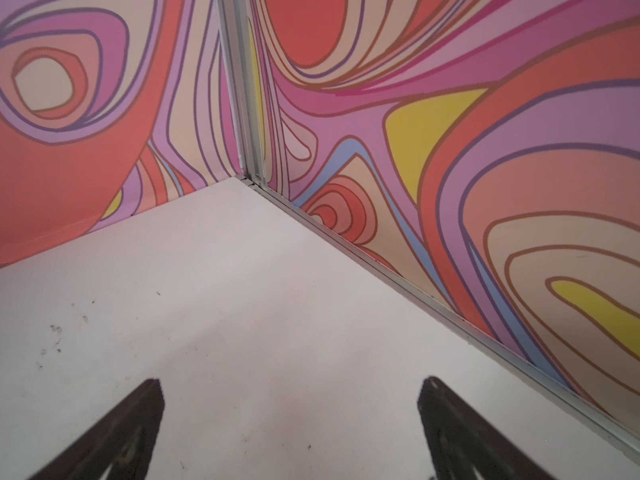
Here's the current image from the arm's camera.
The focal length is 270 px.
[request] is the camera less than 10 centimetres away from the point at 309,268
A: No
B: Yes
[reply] A: No
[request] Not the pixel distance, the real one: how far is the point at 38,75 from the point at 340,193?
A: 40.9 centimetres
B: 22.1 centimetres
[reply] A: 40.9 centimetres
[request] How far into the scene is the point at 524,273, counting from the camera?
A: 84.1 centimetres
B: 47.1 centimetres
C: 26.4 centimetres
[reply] C: 26.4 centimetres
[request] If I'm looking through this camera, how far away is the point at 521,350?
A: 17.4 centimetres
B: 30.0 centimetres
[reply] B: 30.0 centimetres
